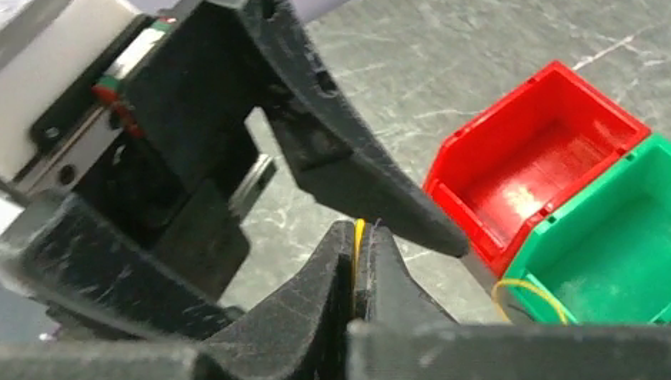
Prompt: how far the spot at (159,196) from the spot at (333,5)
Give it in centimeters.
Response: 69.2 centimeters

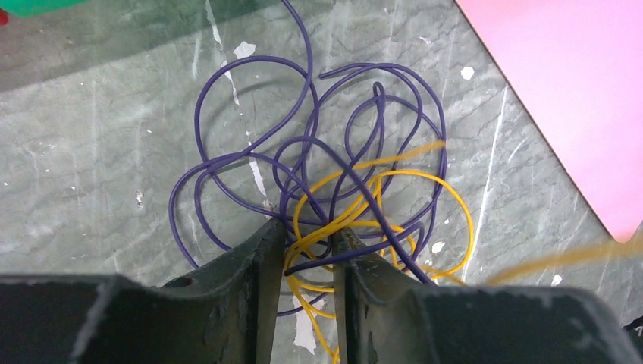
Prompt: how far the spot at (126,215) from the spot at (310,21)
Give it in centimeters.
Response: 11.1 centimeters

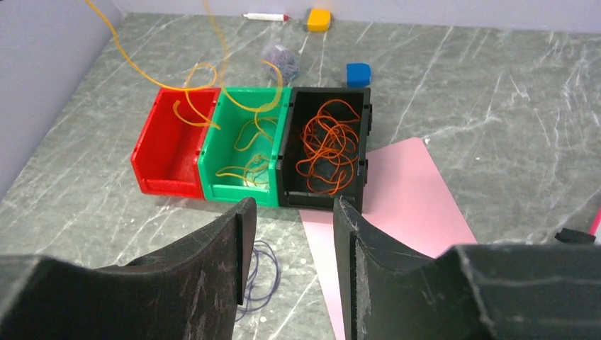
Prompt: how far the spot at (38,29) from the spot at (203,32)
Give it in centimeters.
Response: 32.9 centimeters

